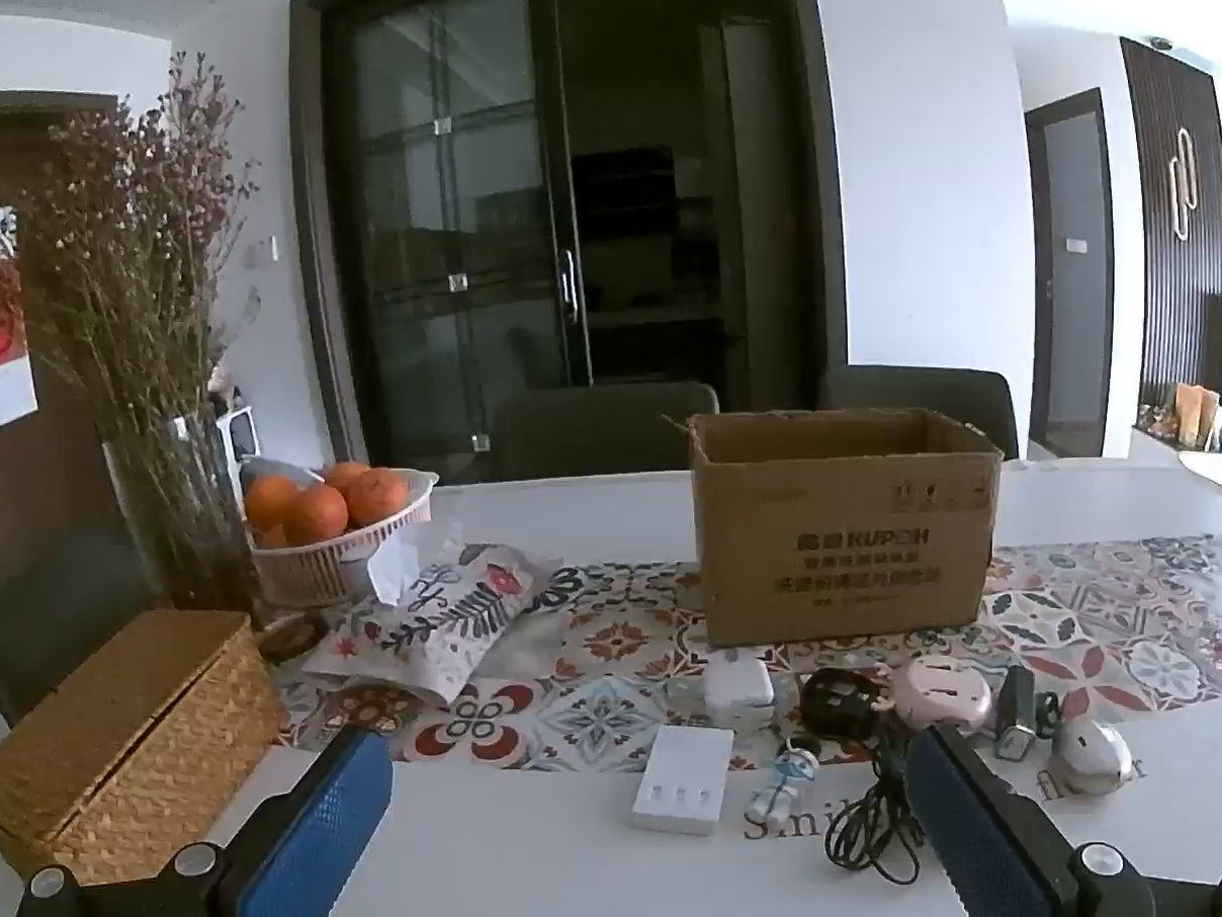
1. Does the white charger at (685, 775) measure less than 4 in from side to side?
yes
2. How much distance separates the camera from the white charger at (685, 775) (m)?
0.348 m
